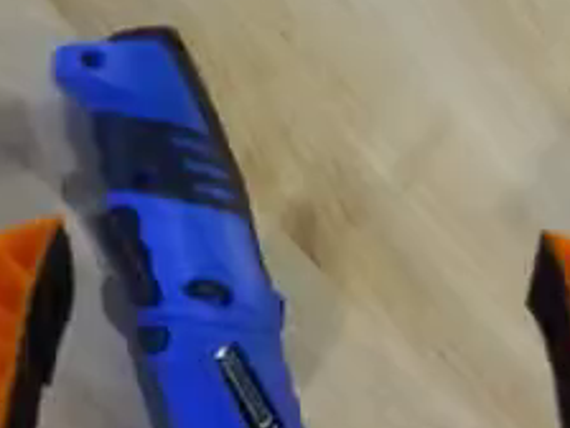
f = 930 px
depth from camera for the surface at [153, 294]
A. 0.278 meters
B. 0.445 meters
A
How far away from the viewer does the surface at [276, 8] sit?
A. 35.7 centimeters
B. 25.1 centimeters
A
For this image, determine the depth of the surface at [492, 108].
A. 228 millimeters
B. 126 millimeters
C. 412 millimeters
C
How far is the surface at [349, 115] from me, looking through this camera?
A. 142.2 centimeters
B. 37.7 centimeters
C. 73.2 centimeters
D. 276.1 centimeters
B
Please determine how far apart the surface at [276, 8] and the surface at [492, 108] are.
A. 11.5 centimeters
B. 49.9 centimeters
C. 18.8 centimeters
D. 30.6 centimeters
A
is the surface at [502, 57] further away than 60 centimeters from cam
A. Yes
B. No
B
